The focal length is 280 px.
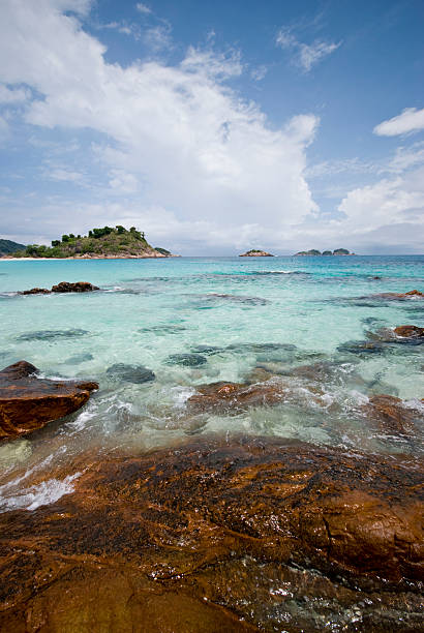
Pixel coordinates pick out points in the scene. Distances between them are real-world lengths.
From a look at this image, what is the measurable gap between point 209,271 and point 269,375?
148 ft

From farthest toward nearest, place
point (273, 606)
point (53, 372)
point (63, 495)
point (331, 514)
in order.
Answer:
point (53, 372) → point (63, 495) → point (331, 514) → point (273, 606)

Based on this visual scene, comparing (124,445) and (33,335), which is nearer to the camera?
(124,445)

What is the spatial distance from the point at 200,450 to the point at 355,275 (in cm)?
3987

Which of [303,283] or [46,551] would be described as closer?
[46,551]

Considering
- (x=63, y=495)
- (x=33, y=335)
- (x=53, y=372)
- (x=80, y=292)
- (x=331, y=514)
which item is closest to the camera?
(x=331, y=514)

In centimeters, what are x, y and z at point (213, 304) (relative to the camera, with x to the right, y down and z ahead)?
(9, -69, 1639)

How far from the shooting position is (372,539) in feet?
7.07

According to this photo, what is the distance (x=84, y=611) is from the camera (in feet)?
5.69

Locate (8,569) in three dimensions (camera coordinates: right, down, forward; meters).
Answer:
(-1.44, 1.79, 1.99)

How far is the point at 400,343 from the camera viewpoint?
8.50 meters

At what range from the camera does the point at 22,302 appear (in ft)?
56.0

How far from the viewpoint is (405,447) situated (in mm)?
3740

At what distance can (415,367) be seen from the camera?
6.73 m

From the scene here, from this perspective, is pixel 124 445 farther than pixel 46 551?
Yes

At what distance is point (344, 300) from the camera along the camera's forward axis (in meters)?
17.6

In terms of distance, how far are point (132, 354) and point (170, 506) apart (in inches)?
229

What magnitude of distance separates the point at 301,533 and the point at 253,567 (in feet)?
1.64

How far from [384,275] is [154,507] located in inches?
1664

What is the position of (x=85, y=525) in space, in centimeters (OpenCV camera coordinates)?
(-110, 183, 245)

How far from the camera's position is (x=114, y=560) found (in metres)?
2.11

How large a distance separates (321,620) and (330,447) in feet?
7.01

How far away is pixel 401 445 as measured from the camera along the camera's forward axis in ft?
12.4
